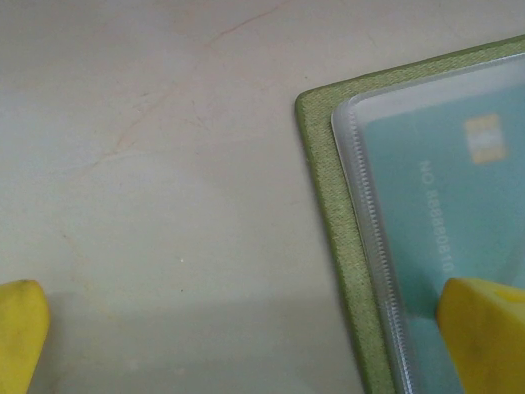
Q1. So is the teal card at <455, 194> left of the fingers, or right of them?
A1. right

Q2. In the tool frame, what's the up-or-down component of the offset to the teal card at <455, 194> from the tool axis (centimeters)? Round it.
A2. up: 2

